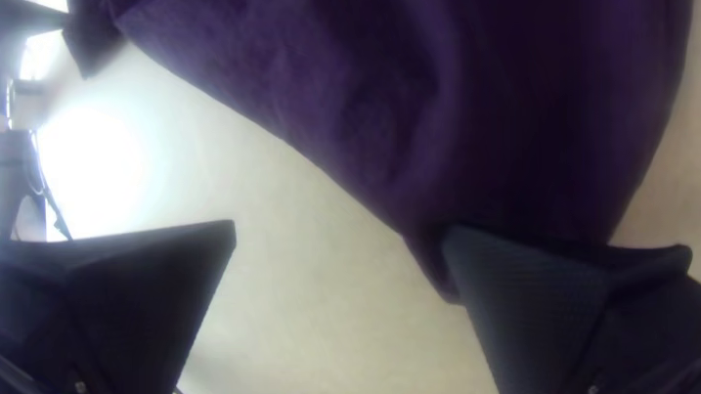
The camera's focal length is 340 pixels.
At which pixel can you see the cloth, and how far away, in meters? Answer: <498, 115>, 0.105 meters
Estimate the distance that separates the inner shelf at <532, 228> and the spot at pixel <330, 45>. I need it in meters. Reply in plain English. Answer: This image doesn't seem to have an inner shelf in it.
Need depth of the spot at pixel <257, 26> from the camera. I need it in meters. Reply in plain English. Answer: Depth: 0.127 meters.
